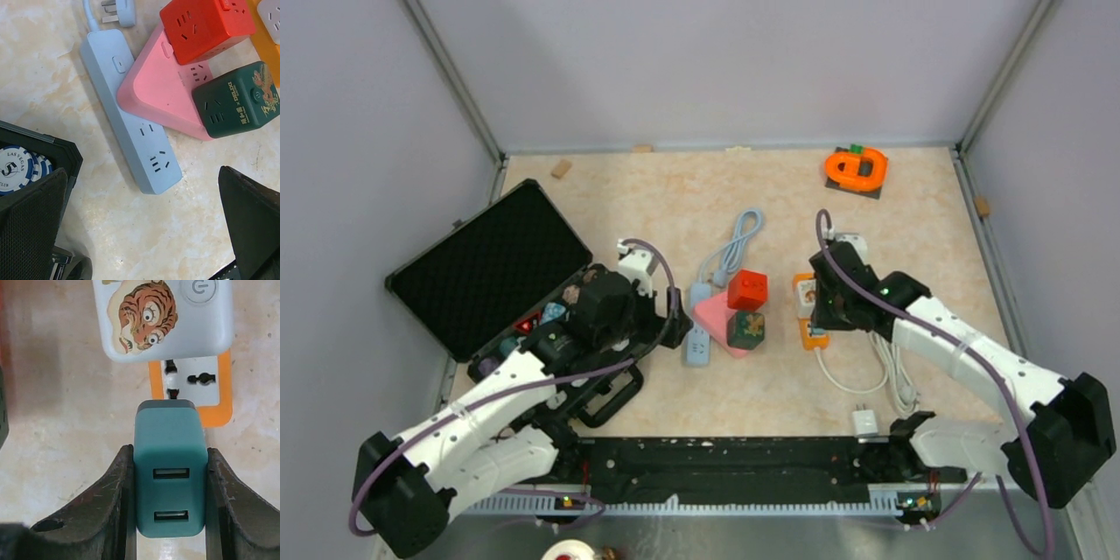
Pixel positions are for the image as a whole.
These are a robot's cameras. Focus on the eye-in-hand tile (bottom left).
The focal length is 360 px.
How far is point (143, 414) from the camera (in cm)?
14.6
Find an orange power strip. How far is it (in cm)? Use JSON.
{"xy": [190, 382], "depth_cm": 21.6}
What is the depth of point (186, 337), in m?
0.147
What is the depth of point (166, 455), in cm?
12.2
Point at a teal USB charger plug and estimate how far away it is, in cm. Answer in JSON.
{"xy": [169, 469], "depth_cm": 12.5}
